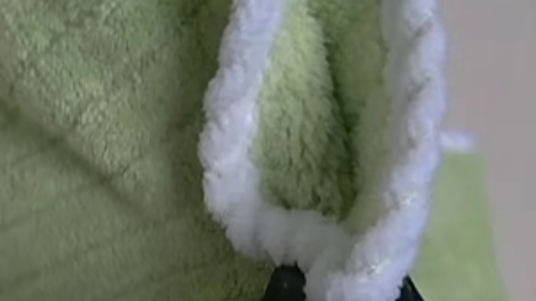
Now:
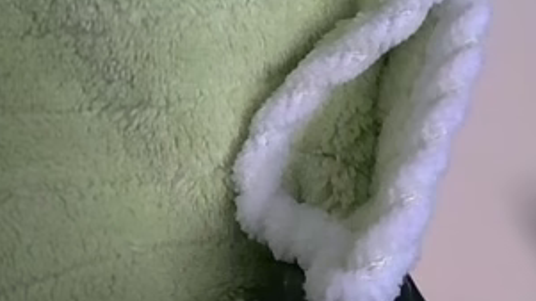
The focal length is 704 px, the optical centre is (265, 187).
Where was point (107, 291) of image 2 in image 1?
out of view
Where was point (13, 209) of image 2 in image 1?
out of view
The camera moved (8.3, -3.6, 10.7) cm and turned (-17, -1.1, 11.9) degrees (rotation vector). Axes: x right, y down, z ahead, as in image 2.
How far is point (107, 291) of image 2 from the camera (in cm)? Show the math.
Match in image 1: out of view, so can't triangulate
Estimated depth ≈ 10.9 cm
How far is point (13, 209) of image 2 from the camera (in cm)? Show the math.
Match in image 1: out of view, so can't triangulate
Estimated depth ≈ 10.6 cm
